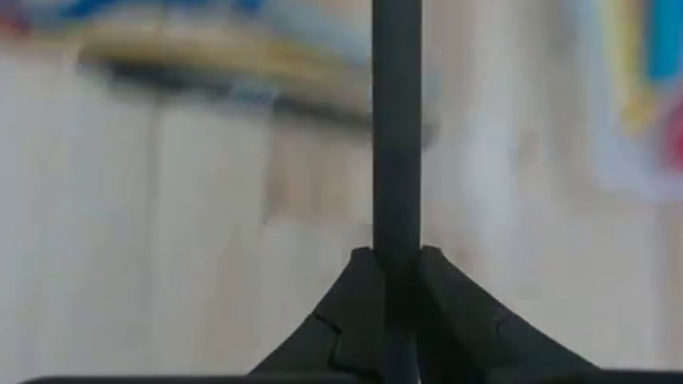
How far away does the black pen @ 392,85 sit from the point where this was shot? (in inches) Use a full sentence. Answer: In camera coordinates, the black pen @ 392,85 has a depth of 3.7 inches.
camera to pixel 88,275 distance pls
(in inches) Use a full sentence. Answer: In this image, the depth of pixel 88,275 is roughly 7.9 inches.
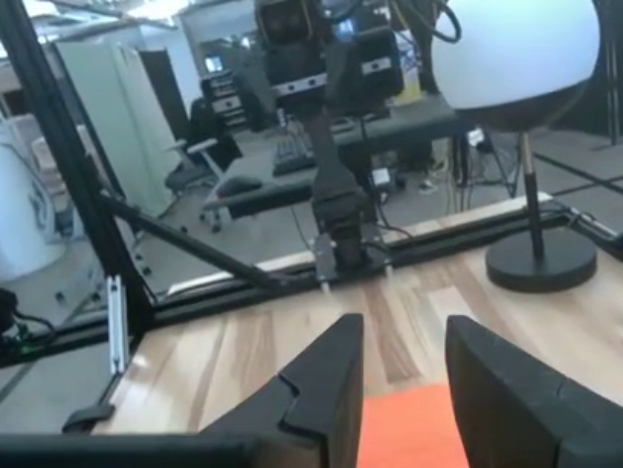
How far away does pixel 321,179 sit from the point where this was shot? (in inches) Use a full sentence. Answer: In camera coordinates, pixel 321,179 has a depth of 30.2 inches.
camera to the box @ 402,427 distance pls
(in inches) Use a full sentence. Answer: In this image, the depth of the box @ 402,427 is roughly 15.6 inches.
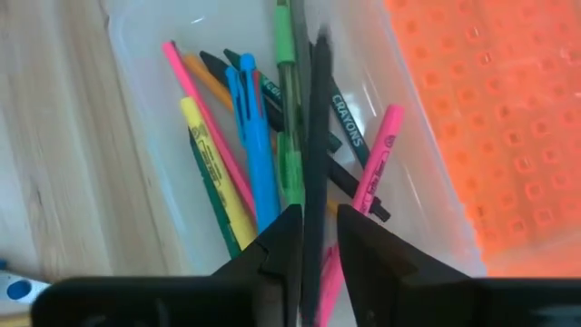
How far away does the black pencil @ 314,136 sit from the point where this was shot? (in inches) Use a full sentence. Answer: In camera coordinates, the black pencil @ 314,136 has a depth of 6.2 inches.
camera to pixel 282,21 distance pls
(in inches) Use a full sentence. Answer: In this image, the depth of pixel 282,21 is roughly 6.6 inches.
